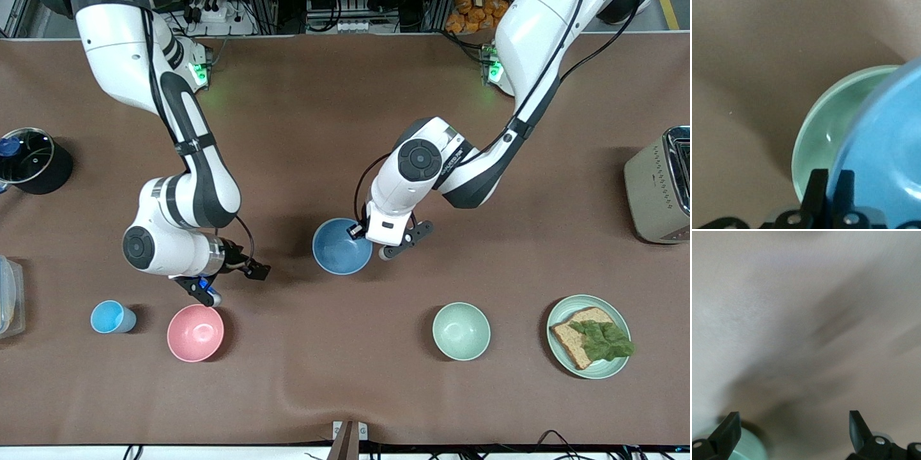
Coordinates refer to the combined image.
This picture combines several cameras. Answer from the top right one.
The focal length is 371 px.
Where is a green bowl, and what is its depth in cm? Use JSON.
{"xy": [827, 128], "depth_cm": 26.3}
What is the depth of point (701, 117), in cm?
27.1
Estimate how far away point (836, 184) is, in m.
0.144
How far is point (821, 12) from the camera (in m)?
0.265
